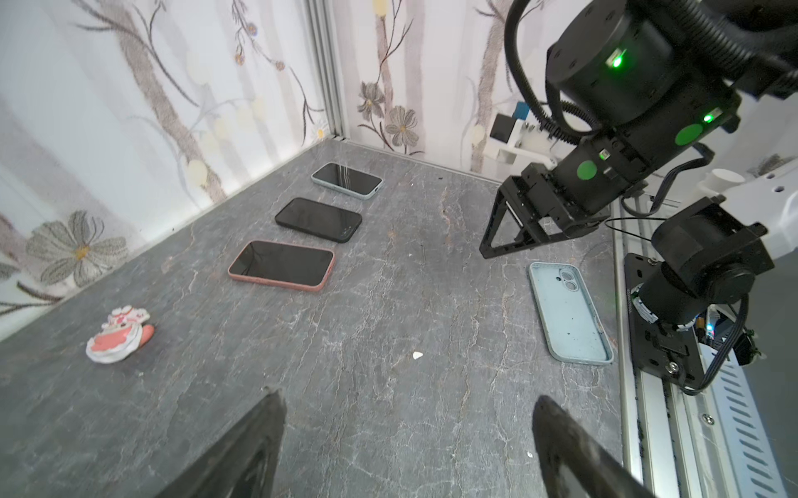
### Tell me whether the jaws would still fall short of the pink phone case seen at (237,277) once pushed 0.6 m along their axis.
no

### Quick one: fingertip distance to the black phone seen at (328,222)? Roughly is fine.
0.45 m

### For the pink phone case, what's the left/right correction for the gripper? Roughly is fine.
left by 0.25 m

